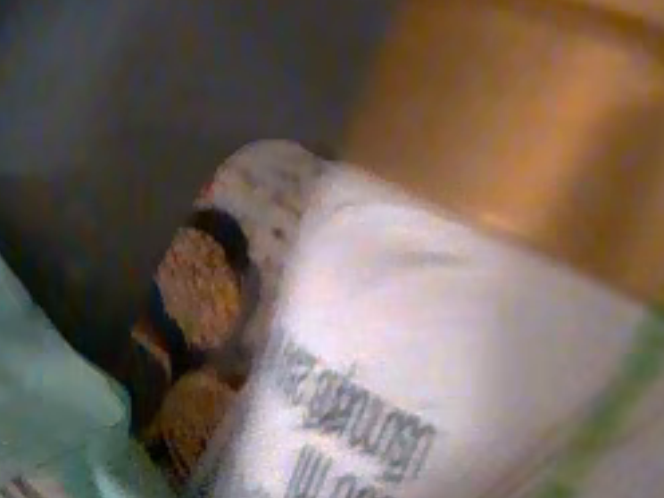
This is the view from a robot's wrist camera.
Looking through the camera, point (x=560, y=277) is about 6 cm away.
The z-distance from the camera to point (x=156, y=306) is 13 cm.
In camera coordinates, point (x=293, y=127) has a depth of 13 cm.
The estimated distance from point (x=156, y=306) to point (x=560, y=108) is 9 cm.
In this image, the depth of point (x=560, y=108) is roughly 6 cm.
By my estimate, point (x=164, y=52) is 14 cm from the camera.
